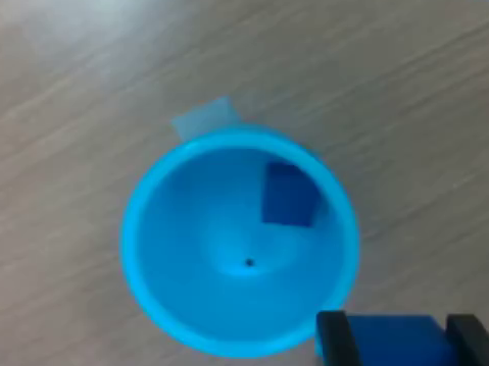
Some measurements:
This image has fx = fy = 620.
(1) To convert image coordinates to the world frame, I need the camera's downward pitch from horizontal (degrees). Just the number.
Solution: 75
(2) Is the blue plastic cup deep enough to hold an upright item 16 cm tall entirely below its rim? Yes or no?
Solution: No
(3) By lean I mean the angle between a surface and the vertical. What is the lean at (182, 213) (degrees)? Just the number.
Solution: 21
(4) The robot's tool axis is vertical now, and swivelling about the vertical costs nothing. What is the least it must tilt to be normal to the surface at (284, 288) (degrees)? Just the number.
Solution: 84
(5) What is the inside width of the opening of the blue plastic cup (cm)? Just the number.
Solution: 9
